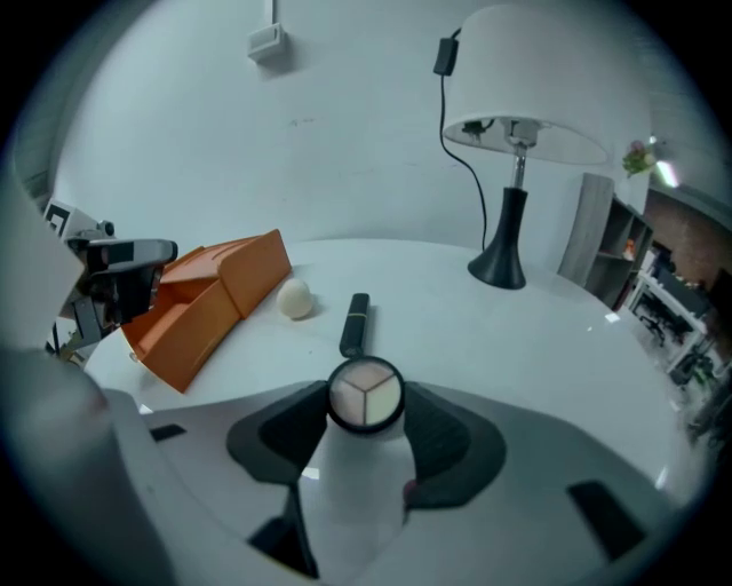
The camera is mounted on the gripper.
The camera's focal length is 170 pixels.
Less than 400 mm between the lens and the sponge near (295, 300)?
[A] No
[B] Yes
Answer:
B
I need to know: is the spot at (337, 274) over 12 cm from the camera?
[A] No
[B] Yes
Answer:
B
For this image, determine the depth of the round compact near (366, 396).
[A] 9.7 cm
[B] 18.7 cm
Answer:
A
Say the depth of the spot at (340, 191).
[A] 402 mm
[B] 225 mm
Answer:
A
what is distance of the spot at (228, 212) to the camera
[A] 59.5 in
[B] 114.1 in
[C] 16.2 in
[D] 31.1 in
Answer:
C
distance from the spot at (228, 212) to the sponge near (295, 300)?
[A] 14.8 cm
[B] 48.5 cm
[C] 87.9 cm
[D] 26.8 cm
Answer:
B
